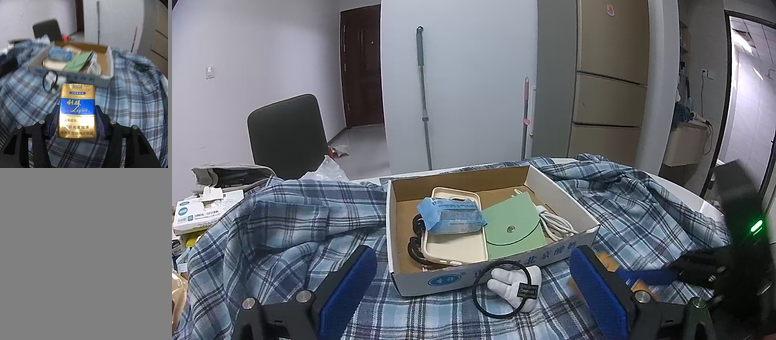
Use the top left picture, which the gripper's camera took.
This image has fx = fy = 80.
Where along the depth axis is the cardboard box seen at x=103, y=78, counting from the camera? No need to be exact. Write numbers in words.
Seventeen centimetres
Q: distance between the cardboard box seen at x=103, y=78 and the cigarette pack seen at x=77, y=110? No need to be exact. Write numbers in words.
Ten centimetres
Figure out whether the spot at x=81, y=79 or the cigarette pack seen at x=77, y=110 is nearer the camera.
The cigarette pack seen at x=77, y=110
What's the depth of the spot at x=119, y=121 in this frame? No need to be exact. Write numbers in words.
Fourteen centimetres
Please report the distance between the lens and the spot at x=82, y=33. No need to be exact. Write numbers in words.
Three hundred thirty-five centimetres
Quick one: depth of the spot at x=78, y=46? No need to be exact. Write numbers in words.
Thirty-one centimetres
